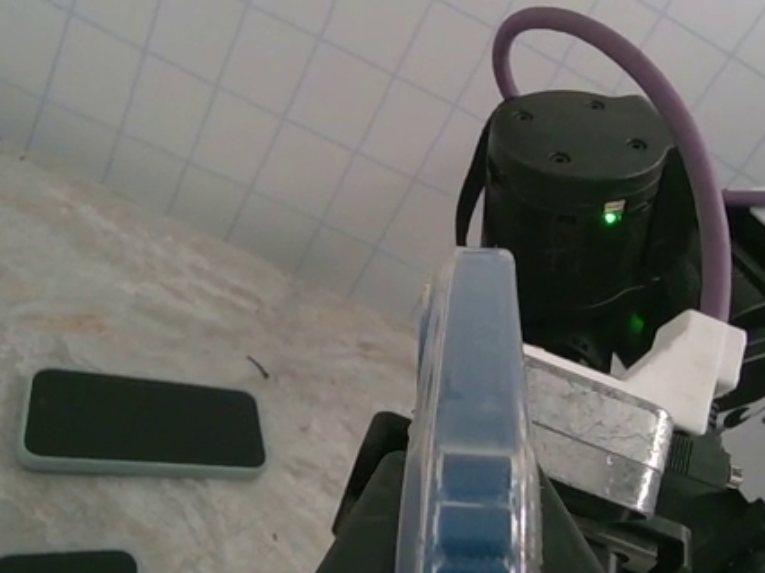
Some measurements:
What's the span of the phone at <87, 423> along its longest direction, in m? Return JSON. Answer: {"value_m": 0.143}
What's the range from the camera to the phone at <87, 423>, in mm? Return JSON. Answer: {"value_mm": 425}
